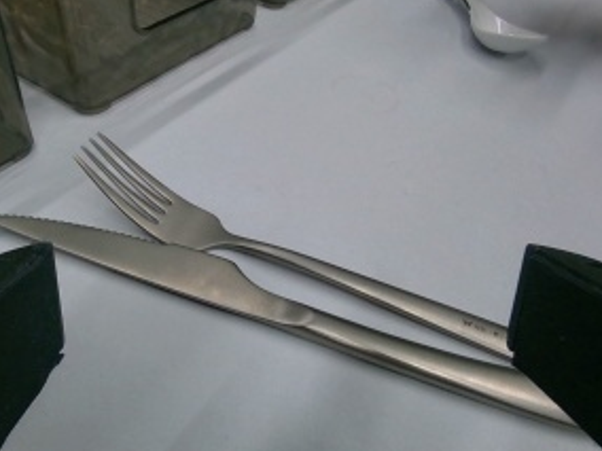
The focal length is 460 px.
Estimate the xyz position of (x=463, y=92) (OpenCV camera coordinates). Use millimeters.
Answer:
(99, -82, 298)

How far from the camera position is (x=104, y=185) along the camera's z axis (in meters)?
0.170

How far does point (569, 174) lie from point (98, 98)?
0.800 ft

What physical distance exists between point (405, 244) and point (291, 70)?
0.140 meters

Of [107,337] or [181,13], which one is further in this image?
[181,13]

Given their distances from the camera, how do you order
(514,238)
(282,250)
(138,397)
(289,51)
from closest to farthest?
(138,397), (282,250), (514,238), (289,51)

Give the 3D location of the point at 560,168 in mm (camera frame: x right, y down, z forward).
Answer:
(135, -30, 259)

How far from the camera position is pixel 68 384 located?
133mm

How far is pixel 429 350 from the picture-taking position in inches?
6.36

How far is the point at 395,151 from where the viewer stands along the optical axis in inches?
9.62

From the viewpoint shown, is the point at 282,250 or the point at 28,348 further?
the point at 282,250

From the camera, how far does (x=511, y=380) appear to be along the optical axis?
6.38 inches

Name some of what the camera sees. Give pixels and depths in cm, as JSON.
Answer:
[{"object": "knife", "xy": [240, 293], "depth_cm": 16.5}]

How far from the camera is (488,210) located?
0.740 feet

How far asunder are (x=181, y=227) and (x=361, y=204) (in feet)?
0.269

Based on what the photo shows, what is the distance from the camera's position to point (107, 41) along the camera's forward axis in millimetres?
204

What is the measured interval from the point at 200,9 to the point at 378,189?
14.2cm

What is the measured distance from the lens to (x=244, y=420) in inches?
5.40
